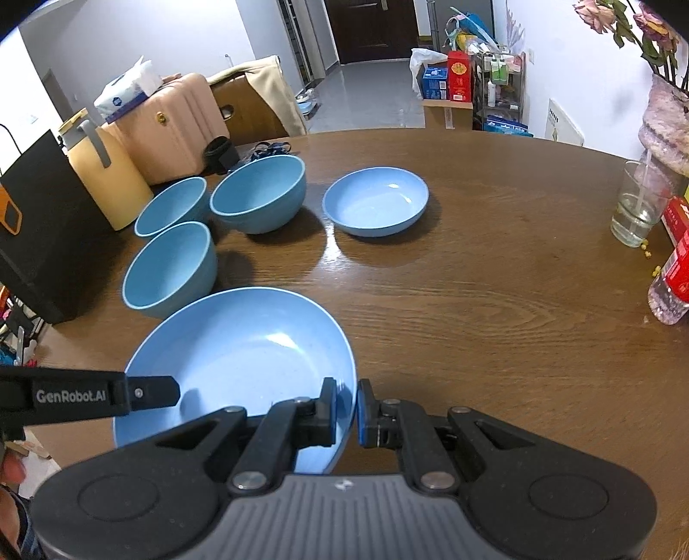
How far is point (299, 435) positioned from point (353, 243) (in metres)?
0.35

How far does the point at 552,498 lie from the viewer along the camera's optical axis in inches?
1.74

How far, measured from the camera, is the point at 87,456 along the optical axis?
31.1 cm

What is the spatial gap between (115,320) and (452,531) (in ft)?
1.88

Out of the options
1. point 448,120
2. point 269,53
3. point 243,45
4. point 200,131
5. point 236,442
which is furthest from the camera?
point 269,53

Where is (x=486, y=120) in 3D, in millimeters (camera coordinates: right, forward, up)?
(852, 1539, 1156)

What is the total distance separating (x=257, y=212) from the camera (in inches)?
15.25

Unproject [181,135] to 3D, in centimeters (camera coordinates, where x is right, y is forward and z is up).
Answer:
(-35.2, 54.5, 37.8)

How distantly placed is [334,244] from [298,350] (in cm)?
26.9

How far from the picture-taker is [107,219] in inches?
23.00

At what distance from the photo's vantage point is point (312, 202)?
1.595ft

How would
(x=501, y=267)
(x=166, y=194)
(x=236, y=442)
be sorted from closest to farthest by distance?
(x=236, y=442), (x=501, y=267), (x=166, y=194)

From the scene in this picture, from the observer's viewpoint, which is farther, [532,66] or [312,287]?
[532,66]

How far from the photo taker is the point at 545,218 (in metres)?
0.38

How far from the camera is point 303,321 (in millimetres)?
178

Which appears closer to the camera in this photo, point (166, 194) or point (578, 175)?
point (578, 175)

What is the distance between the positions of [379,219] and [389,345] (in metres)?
0.19

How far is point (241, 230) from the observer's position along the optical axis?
433 mm

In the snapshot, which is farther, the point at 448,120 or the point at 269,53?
the point at 269,53

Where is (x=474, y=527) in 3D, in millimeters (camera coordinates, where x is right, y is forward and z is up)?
(22, 43, -37)

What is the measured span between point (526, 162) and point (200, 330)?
568 millimetres

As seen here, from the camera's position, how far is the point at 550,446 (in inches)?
2.40

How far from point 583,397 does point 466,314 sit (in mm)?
157
